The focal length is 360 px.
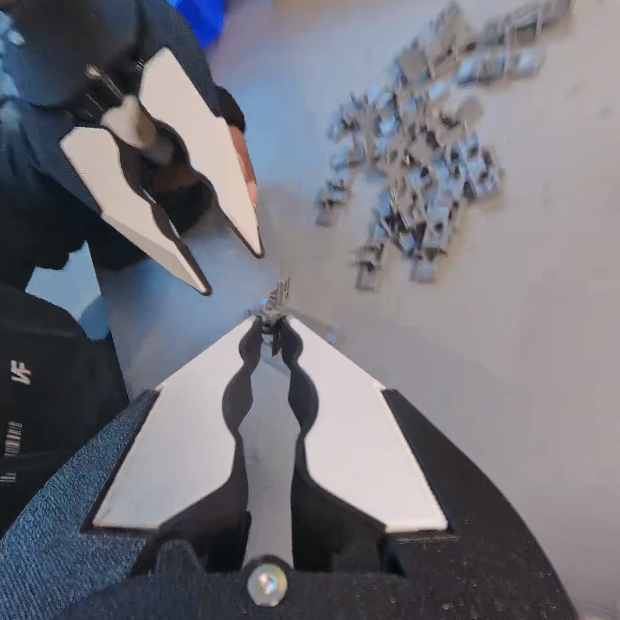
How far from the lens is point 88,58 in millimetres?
172

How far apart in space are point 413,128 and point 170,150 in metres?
0.139

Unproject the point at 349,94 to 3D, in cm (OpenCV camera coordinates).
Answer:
(2.3, -14.1, 26.4)

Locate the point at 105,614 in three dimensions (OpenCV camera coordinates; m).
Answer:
(-0.028, 0.041, 0.040)

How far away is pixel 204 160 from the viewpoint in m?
0.172

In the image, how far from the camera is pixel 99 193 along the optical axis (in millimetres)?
174

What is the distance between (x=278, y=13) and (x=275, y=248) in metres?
0.219

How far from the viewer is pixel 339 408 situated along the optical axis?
0.087 meters

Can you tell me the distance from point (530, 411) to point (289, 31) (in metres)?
0.330

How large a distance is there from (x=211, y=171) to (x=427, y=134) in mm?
120

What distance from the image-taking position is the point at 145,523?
0.183ft

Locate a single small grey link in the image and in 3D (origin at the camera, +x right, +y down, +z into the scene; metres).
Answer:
(273, 304), at (-0.016, -0.001, 0.147)

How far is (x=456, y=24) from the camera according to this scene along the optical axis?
23.3 cm

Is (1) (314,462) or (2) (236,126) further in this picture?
(2) (236,126)

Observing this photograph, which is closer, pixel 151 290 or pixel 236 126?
pixel 236 126

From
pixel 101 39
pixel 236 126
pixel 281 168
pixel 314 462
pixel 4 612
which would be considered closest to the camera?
pixel 4 612

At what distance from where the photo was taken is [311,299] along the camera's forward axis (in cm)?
22.9

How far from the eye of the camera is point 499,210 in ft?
0.621
